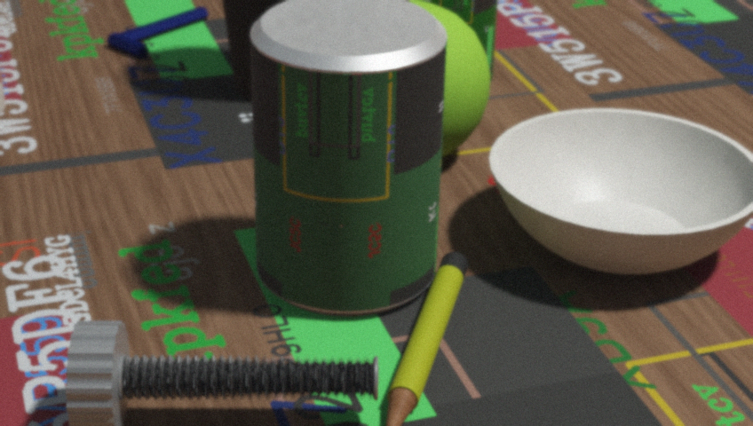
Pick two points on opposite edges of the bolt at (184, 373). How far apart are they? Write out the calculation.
Real size ~ 10.3 cm
Endpoints: (66, 373), (377, 373)
Size in pixels = 377 - 66 = 311 px
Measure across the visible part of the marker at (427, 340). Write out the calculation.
Real size ~ 1.1 cm
Endpoints: (411, 335), (438, 345)
Size in pixels = sqrt((438 - 411)**2 + (345 - 335)**2) = 29 px
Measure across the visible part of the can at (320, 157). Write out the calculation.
Real size ~ 7.2 cm
Endpoints: (253, 157), (440, 157)
Size in pixels = 440 - 253 = 187 px
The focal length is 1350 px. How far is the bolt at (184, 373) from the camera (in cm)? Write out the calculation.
Distance from the camera = focal length * real size / size in pixels = 1350 * 10.3 / 311 = 44.7 cm
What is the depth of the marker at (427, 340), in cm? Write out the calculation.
Distance from the camera = focal length * real size / size in pixels = 1350 * 1.1 / 29 = 51.2 cm
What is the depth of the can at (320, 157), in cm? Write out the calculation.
Distance from the camera = focal length * real size / size in pixels = 1350 * 7.2 / 187 = 52.0 cm
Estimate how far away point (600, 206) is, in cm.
60.4
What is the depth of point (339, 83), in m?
0.477
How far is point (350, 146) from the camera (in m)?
0.489
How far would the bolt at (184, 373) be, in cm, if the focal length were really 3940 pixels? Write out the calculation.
Distance from the camera = focal length * real size / size in pixels = 3940 * 10.3 / 311 = 130.5 cm
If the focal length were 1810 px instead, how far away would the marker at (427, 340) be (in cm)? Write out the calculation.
Distance from the camera = focal length * real size / size in pixels = 1810 * 1.1 / 29 = 68.7 cm
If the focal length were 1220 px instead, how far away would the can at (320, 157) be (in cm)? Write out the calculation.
Distance from the camera = focal length * real size / size in pixels = 1220 * 7.2 / 187 = 47.0 cm
